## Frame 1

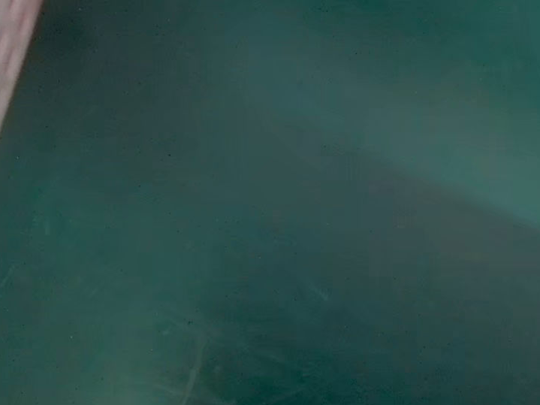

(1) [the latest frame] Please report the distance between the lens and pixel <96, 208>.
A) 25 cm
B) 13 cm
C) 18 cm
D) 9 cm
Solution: C)
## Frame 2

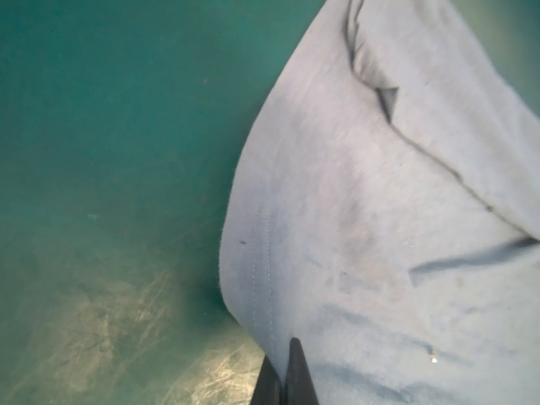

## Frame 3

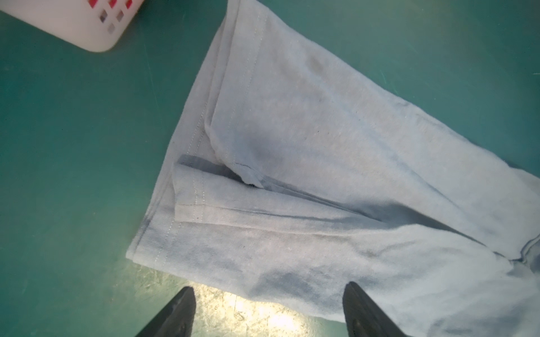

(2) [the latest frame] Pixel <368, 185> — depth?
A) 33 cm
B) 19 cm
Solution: B)
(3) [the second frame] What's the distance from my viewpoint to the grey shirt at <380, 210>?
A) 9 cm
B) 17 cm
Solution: B)
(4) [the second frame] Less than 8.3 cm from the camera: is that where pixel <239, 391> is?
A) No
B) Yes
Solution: A)
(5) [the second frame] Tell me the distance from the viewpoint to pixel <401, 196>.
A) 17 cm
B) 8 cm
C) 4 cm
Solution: A)
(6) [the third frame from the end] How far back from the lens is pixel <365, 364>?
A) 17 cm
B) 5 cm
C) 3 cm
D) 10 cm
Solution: A)
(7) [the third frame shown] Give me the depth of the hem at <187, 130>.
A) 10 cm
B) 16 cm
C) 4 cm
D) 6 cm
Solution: B)
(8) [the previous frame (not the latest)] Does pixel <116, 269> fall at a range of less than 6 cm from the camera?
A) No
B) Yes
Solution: A)
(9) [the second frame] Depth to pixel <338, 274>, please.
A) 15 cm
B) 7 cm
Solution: A)
